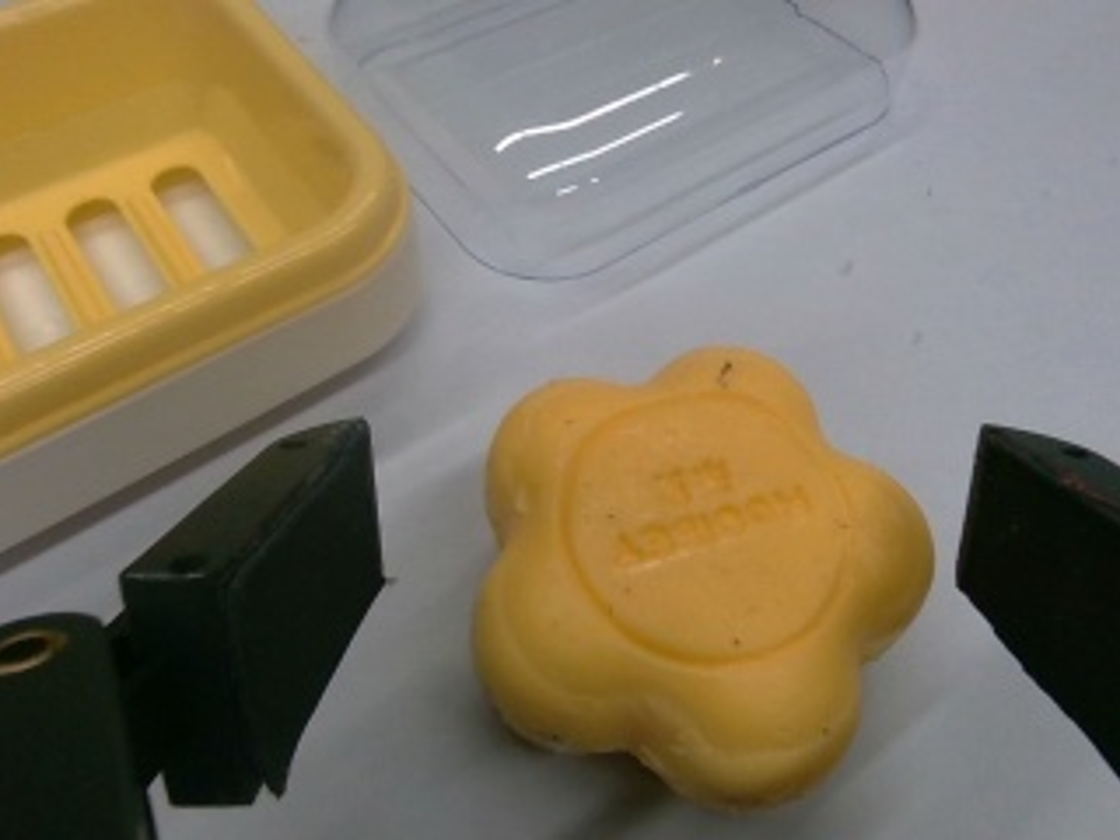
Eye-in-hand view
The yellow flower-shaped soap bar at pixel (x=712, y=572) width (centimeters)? I'd estimate 5.7 centimeters.
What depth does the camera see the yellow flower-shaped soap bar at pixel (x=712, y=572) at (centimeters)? Looks like 9.3 centimeters.
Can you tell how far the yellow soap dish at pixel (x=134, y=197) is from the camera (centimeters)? 15.6 centimeters from the camera.
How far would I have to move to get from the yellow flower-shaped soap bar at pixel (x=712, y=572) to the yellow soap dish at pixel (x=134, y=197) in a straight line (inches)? Close to 5.6 inches.
